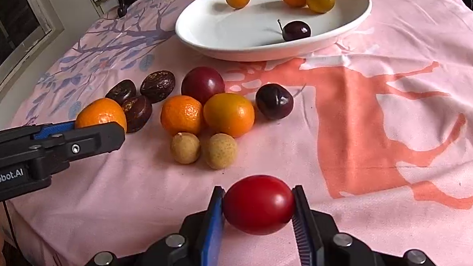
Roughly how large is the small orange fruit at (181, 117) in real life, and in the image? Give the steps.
True size ≈ 3.0 cm
Edges: (180, 95), (182, 132)
Apparent size = √((182 - 180)² + (132 - 95)²) = 37 px
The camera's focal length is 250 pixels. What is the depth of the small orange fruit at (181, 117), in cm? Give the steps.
Depth = focal length × true size / apparent size = 250 × 3.0 / 37 = 20.3 cm
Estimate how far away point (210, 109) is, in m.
0.188
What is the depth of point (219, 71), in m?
0.262
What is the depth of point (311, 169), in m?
0.169
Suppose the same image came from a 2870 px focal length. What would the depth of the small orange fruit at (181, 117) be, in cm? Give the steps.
Depth = focal length × true size / apparent size = 2870 × 3.0 / 37 = 232.7 cm
